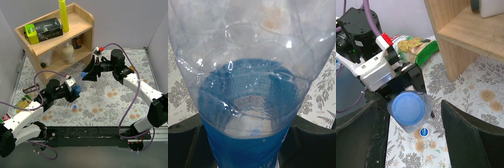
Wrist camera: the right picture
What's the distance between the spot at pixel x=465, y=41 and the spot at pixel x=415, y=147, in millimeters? Looks like 324 millimeters.
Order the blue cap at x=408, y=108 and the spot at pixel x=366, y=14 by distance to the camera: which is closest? The blue cap at x=408, y=108, by the look of it.
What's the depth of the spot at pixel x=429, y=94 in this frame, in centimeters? The camera is 50 centimeters from the spot at pixel x=429, y=94.
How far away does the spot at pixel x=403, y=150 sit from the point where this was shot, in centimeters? 42 centimeters.
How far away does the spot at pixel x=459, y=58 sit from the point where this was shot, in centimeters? I'd estimate 45 centimeters.
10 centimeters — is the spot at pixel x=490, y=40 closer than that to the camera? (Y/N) N
